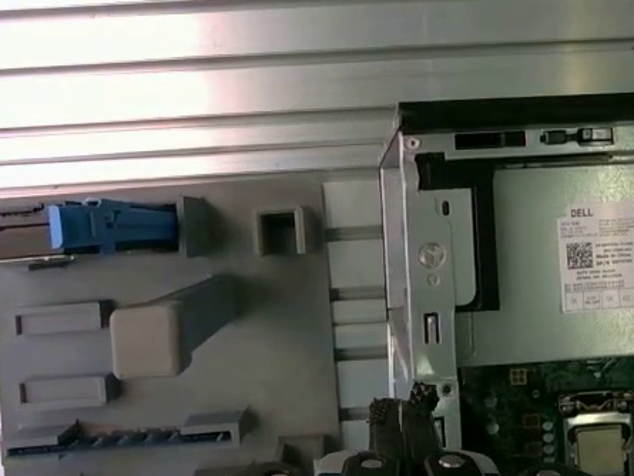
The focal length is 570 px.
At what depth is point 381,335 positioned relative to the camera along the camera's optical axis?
0.376 metres

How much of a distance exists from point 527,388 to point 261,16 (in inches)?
11.78

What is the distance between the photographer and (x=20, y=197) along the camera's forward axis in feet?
1.273

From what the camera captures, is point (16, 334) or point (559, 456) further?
point (16, 334)

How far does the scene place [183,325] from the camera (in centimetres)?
24.5

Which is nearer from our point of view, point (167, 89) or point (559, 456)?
point (559, 456)

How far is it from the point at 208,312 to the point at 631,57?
1.053 feet

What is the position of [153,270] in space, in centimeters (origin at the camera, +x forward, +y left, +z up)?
(37.6, 10.5, -2.0)

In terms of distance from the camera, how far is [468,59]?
36.7cm

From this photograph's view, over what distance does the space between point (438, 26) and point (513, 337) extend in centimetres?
23.7

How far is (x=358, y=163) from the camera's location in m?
0.374

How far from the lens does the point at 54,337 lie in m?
0.380

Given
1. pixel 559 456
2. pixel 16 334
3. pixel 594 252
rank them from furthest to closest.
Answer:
pixel 16 334
pixel 559 456
pixel 594 252

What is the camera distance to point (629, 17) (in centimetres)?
35.8

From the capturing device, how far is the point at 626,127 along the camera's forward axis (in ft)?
0.655

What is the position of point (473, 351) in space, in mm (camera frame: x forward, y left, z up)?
(216, -61, -44)

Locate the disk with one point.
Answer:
(111,225)

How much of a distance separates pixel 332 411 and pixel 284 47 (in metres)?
0.243
